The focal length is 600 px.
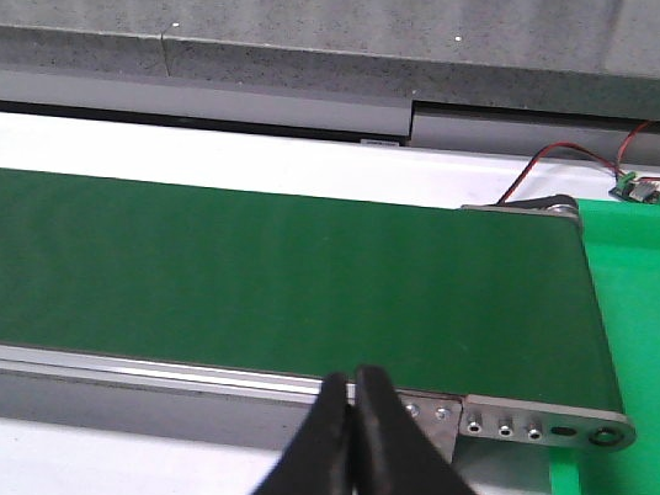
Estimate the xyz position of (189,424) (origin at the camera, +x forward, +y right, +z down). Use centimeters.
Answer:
(32.9, -7.6, 9.5)

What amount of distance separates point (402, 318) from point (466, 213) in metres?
0.096

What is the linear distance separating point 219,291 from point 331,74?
0.239 meters

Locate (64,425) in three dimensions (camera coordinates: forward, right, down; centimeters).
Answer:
(35.0, -14.9, 10.1)

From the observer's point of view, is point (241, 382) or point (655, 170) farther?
point (655, 170)

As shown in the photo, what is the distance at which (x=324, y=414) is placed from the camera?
9.4cm

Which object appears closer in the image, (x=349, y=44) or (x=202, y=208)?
(x=202, y=208)

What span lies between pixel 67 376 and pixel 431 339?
185mm

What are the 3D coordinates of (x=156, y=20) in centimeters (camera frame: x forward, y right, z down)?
(52.7, -14.7, -19.4)

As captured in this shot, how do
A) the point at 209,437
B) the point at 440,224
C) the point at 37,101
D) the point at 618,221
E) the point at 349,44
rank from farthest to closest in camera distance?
the point at 37,101
the point at 349,44
the point at 618,221
the point at 440,224
the point at 209,437

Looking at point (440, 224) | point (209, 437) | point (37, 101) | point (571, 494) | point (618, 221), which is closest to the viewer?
point (571, 494)

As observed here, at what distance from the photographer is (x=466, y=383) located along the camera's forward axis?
0.287 metres

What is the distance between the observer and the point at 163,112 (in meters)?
0.567

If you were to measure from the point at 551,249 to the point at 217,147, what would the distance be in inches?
12.34

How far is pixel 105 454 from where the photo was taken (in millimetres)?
336

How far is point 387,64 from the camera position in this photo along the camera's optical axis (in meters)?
0.480

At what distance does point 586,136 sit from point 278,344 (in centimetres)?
34.1

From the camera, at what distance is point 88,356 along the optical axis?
30.5 cm

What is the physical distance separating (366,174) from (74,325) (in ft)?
0.892

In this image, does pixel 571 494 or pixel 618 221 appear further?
pixel 618 221

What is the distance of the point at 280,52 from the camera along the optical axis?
0.491 metres

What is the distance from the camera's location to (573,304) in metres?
0.320

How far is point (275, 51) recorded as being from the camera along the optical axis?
19.33 inches
